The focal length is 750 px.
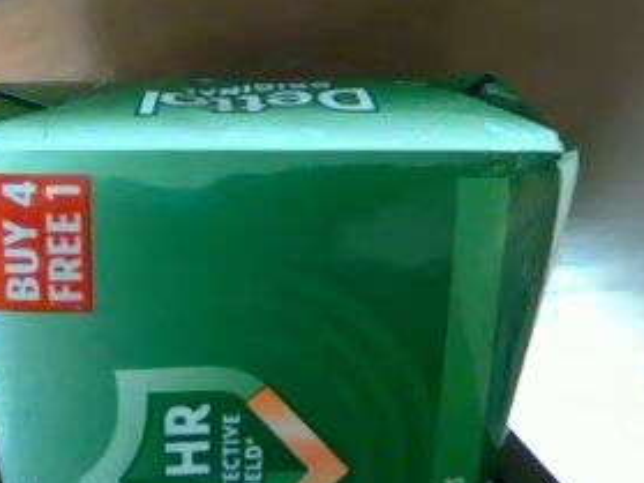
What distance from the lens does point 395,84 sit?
0.078m

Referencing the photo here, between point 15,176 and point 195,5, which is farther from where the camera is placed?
point 195,5

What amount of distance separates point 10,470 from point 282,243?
34mm

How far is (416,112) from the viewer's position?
67 mm

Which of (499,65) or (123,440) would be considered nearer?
(123,440)

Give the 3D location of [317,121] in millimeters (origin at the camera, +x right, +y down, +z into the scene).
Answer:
(-1, -10, 63)

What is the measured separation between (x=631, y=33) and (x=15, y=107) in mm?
65

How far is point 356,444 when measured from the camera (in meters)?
0.071

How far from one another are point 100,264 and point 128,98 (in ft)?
0.059

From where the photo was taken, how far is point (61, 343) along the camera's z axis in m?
0.063

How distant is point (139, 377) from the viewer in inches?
2.56

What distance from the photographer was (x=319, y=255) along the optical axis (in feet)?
0.204

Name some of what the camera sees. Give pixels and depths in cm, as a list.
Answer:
- green soap box (264,350): 6.5 cm

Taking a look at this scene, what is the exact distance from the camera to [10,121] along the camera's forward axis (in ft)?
0.197

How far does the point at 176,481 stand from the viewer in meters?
0.070

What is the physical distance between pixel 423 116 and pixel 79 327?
0.113 ft

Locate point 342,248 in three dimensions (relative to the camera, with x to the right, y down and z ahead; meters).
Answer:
(0.002, 0.000, 0.062)

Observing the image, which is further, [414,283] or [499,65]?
[499,65]
